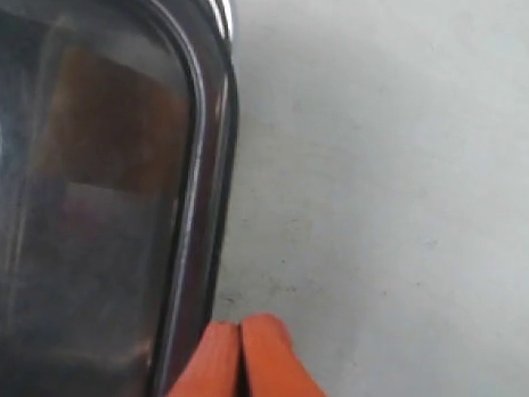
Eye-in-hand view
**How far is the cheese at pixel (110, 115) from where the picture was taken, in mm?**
About 190 mm.

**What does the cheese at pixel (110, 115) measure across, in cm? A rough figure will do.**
Looks like 5 cm.

